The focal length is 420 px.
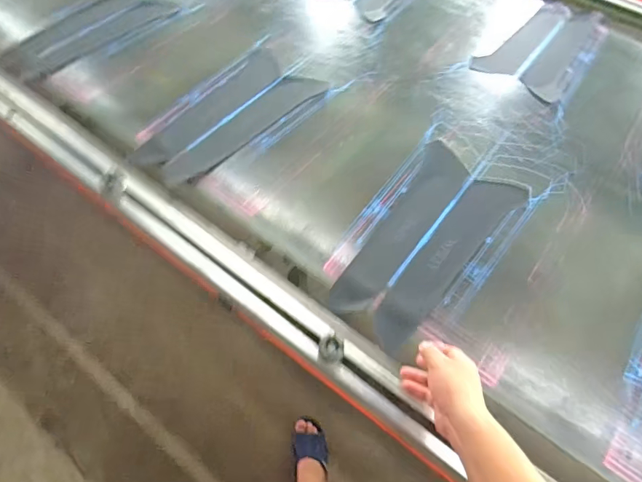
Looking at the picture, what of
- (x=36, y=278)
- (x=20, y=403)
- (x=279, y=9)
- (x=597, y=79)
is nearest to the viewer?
(x=597, y=79)

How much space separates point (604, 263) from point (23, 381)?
1613 mm

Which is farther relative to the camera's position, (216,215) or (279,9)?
(279,9)

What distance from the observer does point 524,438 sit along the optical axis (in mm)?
612

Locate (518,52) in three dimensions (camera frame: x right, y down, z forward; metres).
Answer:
(0.507, -0.484, 1.073)

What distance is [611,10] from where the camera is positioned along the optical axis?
3.867 feet

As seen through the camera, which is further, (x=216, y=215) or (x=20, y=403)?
(x=20, y=403)

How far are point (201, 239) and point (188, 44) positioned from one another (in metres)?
0.674

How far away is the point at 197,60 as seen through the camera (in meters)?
1.117

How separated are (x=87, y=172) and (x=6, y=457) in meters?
0.985

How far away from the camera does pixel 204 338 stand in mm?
1394

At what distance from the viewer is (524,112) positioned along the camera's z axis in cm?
95.5

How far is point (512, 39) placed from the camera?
1.087 meters

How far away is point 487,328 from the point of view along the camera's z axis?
682 millimetres

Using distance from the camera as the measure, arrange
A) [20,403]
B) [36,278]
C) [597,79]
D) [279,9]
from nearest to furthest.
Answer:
[597,79]
[279,9]
[20,403]
[36,278]

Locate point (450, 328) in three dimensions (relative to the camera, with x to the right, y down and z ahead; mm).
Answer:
(209, 142, 678)

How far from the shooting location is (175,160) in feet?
2.769

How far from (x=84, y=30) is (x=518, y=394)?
1269 mm

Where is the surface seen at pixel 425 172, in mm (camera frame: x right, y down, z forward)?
(210, -139, 843)

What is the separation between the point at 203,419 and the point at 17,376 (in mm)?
616

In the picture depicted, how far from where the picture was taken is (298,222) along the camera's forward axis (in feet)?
2.571

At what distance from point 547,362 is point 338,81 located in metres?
0.734
